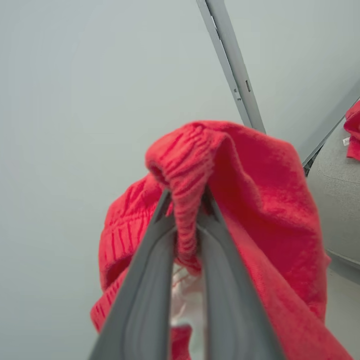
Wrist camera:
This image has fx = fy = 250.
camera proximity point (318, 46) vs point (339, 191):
point (339, 191)
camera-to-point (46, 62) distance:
41.3 cm
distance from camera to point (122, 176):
54.3 cm
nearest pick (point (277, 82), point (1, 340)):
point (1, 340)
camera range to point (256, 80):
71.8 cm
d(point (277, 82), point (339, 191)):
43.5 cm
